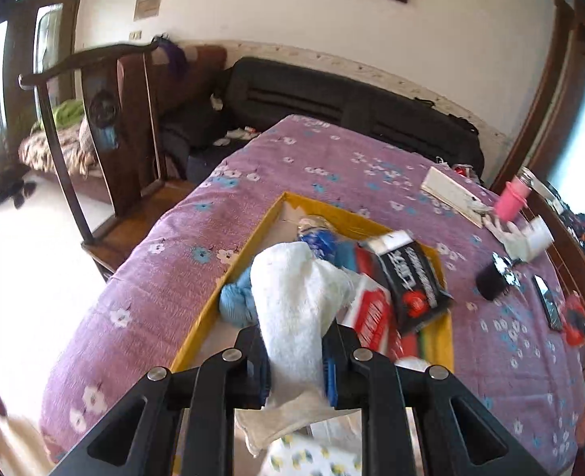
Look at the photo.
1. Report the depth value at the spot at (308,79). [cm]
Approximately 133.5 cm
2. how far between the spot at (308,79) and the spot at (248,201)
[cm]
Approximately 137.8 cm
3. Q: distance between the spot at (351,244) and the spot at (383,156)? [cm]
Approximately 42.3 cm
